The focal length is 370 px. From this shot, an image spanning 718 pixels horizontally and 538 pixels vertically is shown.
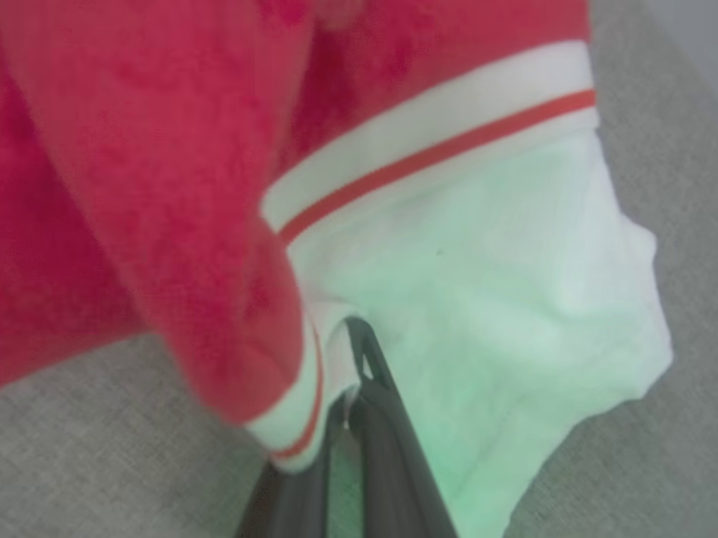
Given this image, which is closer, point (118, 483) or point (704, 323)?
point (118, 483)

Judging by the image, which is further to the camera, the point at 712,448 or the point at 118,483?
the point at 712,448

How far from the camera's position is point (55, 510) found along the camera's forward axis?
0.090 m

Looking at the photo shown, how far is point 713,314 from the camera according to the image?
0.509 ft

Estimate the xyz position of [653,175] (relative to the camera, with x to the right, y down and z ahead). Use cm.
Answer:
(12.1, -3.8, 15.4)

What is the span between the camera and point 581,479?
133 millimetres

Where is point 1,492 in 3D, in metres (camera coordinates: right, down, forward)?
(-0.094, 0.059, 0.087)

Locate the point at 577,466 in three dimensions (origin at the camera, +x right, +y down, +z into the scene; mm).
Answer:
(77, 70, 132)

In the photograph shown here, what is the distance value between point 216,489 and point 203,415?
0.021 meters

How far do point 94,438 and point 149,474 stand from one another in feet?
0.057

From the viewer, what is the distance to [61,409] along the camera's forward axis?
91 mm

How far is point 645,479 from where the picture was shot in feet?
0.461

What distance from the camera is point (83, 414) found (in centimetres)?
9.2

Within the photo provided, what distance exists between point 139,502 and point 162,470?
0.010 metres

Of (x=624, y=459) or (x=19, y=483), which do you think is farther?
(x=624, y=459)

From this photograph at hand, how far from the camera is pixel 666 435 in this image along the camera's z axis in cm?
14.4

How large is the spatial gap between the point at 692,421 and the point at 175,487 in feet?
0.622

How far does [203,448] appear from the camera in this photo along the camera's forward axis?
0.325 ft

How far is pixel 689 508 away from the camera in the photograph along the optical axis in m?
0.143

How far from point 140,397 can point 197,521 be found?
0.038m

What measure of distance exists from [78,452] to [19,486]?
0.70 inches
